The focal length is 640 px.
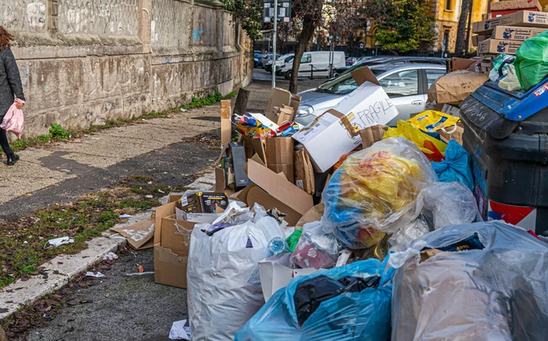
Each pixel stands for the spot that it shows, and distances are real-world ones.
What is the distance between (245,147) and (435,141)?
1944mm

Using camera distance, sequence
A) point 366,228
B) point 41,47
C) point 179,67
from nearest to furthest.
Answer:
point 366,228, point 41,47, point 179,67

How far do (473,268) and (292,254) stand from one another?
1744 mm

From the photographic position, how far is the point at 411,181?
372 cm

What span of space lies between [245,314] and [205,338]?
255 mm

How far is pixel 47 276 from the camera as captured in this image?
4.55m

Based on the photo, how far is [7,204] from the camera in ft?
20.2

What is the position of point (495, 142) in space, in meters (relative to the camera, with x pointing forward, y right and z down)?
(3.43, 1.23, -0.15)

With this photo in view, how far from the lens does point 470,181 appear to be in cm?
416

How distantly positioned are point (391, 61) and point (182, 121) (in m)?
9.31

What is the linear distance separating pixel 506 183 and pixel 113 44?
380 inches

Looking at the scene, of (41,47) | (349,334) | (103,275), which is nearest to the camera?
(349,334)

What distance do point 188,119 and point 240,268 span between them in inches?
398

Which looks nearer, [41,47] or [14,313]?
[14,313]

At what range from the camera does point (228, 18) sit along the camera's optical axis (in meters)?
20.9

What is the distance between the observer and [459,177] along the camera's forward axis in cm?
417

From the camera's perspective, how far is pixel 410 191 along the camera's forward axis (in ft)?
12.1

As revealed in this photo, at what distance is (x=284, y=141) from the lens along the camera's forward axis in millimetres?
5536

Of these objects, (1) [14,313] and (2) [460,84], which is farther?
(2) [460,84]

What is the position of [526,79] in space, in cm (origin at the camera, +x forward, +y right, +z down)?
(359, 148, -53)

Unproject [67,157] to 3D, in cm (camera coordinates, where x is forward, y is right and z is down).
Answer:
(851, -267, -17)

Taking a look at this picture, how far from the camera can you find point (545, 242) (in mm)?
2126

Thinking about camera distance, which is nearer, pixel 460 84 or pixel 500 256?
pixel 500 256
